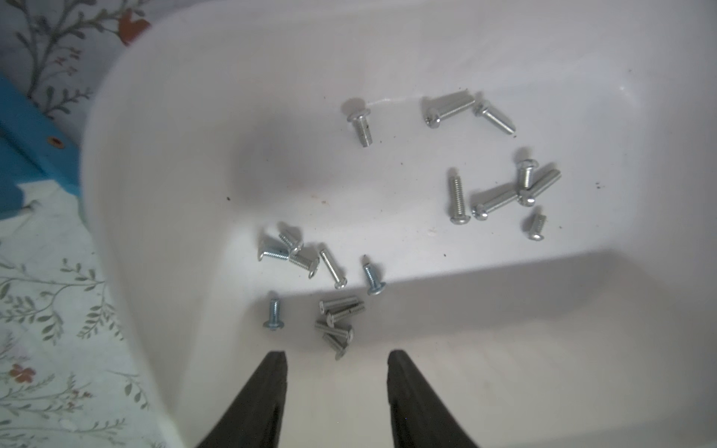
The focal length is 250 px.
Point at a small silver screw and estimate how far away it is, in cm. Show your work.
Position in the image: (459, 218)
Opposite edges: (459, 176), (460, 224)
Size in the image = √((460 - 459)² + (224 - 176)²) = 48 px
Physical size ≈ 2.3 cm
Depth = focal length × physical size / size in the image = 250 × 2.3 / 48 = 12.0 cm
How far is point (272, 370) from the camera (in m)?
0.083
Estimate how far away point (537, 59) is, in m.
0.111
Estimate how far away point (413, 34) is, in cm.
10.5
